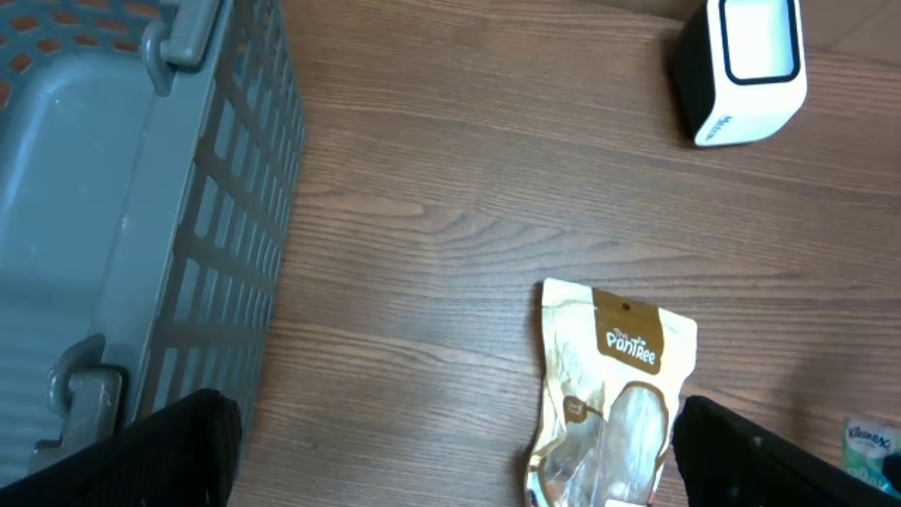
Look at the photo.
**Question:** If the camera pans left, will the green packet near (870, 437) drift toward the middle of the frame?
**Answer:** No

**Question:** Which way could the green packet near (870, 437) slide in the image and risk hitting the brown snack pouch near (621, 344), right or left?
**Answer:** Left

